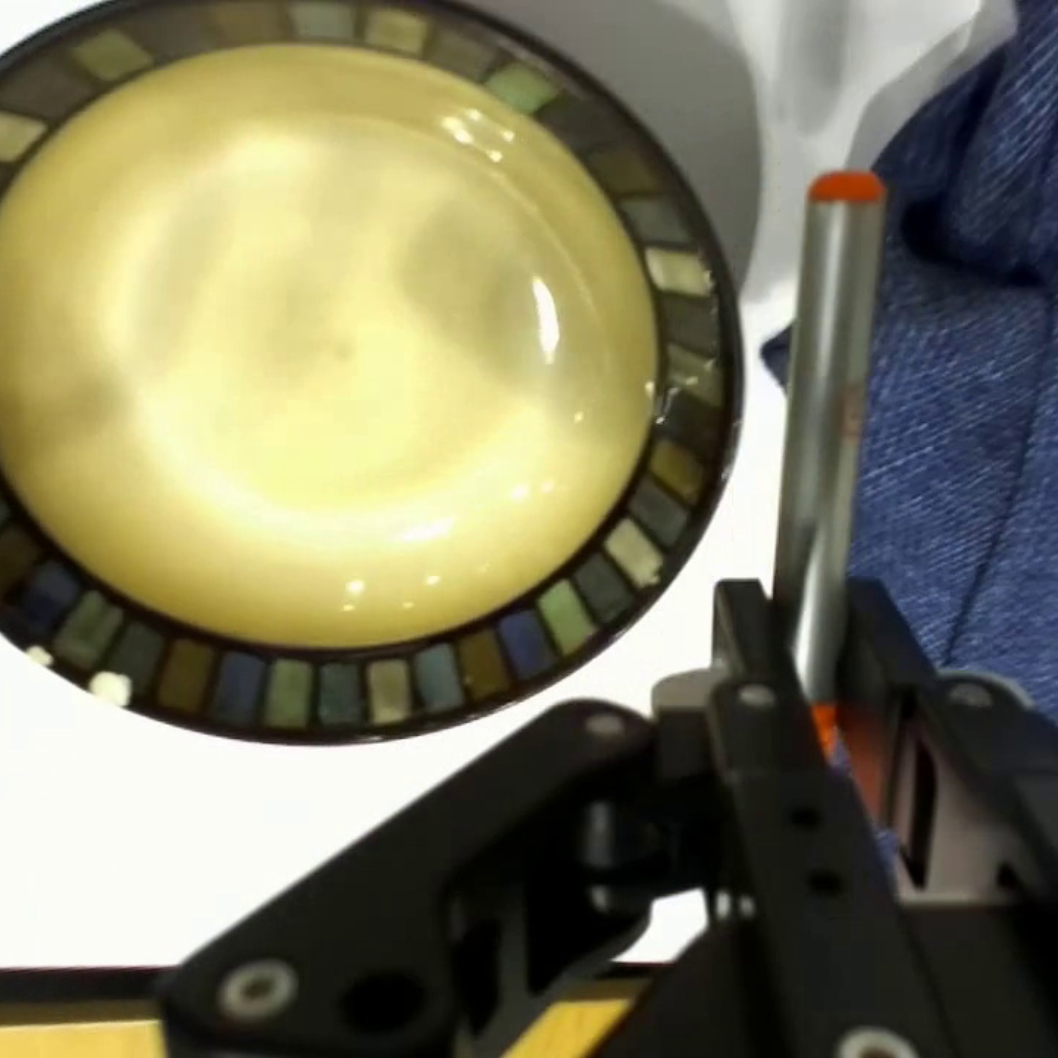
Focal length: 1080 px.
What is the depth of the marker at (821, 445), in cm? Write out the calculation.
True size ≈ 1.0 cm
Edges: (787, 442), (859, 449)
Size in pixels = √((859 − 787)² + (449 − 442)²) = 72 px
Depth = focal length × true size ÷ size in pixels = 1080 × 1.0 ÷ 72 = 15.0 cm
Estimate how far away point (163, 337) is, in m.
0.282
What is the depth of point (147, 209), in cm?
26.4
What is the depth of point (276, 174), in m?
0.267
